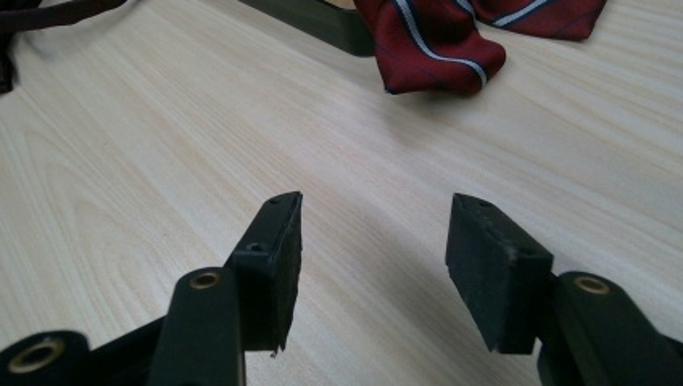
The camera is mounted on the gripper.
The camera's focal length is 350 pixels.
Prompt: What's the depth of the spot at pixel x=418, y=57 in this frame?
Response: 15.2 centimeters

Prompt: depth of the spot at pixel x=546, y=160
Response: 14.5 centimeters

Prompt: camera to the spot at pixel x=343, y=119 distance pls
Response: 17.6 centimeters

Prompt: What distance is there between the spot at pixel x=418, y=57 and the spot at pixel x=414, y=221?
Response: 7.2 centimeters

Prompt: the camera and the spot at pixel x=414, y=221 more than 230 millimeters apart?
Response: no

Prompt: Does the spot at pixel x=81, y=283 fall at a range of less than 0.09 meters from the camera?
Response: no

